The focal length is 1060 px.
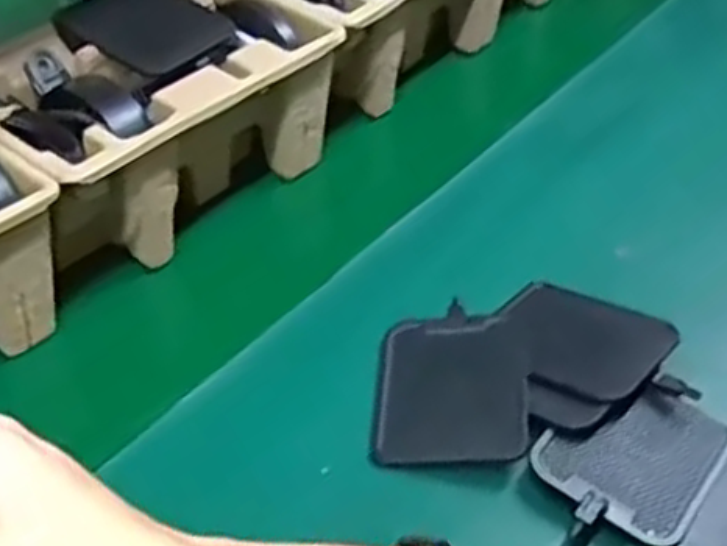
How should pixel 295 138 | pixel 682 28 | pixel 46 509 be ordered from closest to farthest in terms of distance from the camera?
pixel 46 509, pixel 295 138, pixel 682 28

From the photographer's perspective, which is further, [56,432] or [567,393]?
[56,432]

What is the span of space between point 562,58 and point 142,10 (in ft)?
1.532

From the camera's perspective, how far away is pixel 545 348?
0.584 metres

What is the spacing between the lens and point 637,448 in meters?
0.547

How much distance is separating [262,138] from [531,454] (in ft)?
1.004

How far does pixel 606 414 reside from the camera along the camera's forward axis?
21.92 inches

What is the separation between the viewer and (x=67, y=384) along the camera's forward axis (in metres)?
0.642

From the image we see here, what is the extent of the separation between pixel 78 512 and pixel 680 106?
0.681 m

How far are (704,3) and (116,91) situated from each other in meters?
0.490

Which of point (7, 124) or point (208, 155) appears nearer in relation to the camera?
point (7, 124)

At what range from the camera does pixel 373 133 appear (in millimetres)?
823

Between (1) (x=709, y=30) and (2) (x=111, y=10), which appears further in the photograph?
(1) (x=709, y=30)

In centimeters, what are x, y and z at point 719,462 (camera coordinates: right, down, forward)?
(17.9, 9.5, 54.2)

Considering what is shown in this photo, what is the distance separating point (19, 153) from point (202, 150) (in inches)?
5.55

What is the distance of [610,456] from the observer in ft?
1.774

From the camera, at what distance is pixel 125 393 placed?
67.2 centimetres

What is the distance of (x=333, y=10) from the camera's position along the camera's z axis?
69.2 centimetres

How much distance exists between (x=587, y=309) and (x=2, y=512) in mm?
405

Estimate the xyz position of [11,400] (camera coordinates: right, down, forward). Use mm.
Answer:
(-206, 74, 615)

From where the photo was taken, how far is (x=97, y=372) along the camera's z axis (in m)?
0.658

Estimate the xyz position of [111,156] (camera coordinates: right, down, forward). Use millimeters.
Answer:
(-139, -64, 576)

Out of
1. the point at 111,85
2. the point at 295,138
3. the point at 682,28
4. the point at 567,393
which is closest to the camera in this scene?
the point at 567,393
